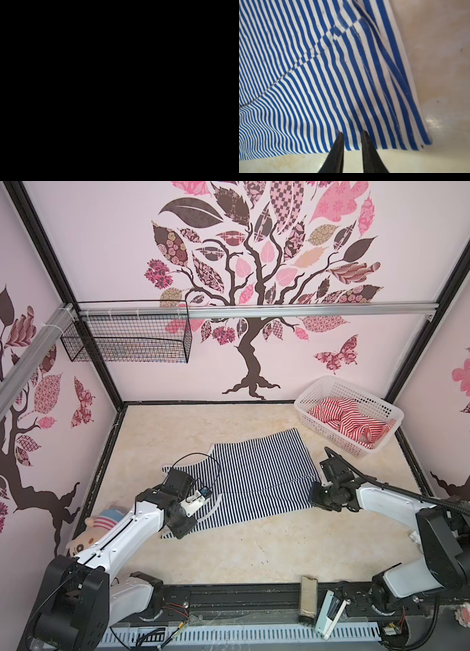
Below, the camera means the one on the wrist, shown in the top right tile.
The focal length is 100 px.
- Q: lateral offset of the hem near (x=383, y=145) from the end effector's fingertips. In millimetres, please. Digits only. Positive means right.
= 31
